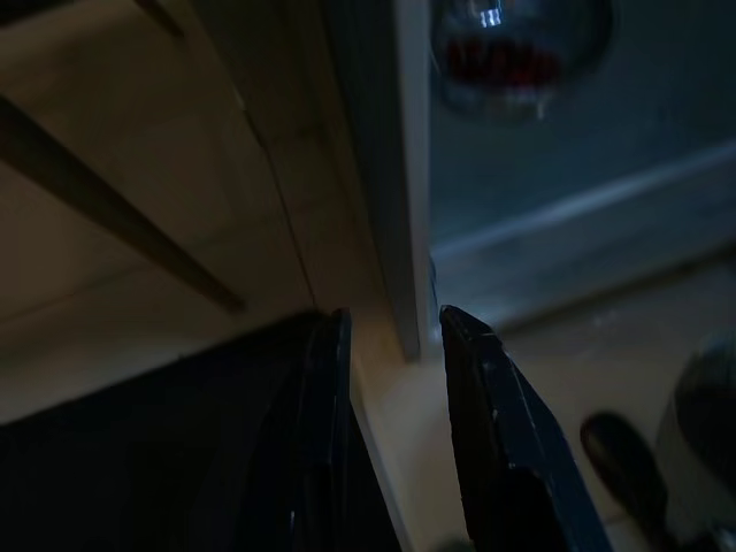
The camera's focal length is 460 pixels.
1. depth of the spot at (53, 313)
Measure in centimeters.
84 centimeters
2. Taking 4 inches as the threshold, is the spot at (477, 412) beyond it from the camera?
Nope
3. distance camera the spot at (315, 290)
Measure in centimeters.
77 centimeters
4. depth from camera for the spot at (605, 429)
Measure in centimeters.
60 centimeters
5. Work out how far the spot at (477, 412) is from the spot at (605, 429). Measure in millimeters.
622 millimeters
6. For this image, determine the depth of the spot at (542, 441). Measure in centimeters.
7 centimeters
